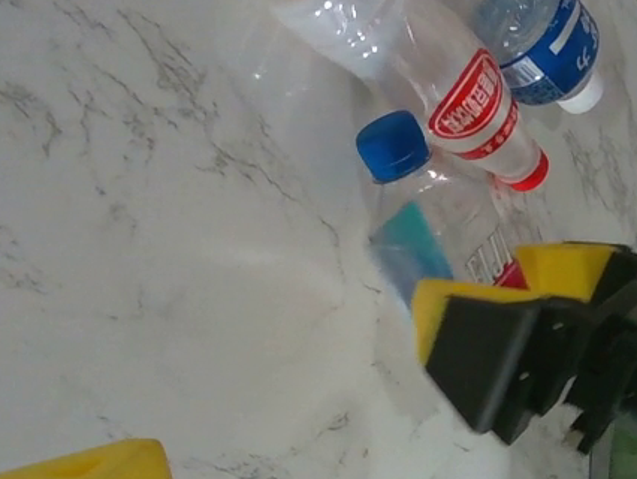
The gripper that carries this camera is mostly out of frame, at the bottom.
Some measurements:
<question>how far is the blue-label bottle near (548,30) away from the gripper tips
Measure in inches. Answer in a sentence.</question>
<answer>Distance is 11.0 inches.</answer>
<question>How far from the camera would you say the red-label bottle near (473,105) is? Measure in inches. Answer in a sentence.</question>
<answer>The depth is 10.8 inches.</answer>
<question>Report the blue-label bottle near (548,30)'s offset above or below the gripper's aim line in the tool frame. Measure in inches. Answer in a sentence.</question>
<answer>Move the gripper 1.6 inches up.</answer>
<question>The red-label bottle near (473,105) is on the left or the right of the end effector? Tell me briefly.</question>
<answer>Right.</answer>
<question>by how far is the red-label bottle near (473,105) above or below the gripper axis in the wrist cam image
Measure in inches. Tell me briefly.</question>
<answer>About 0.5 inches up.</answer>
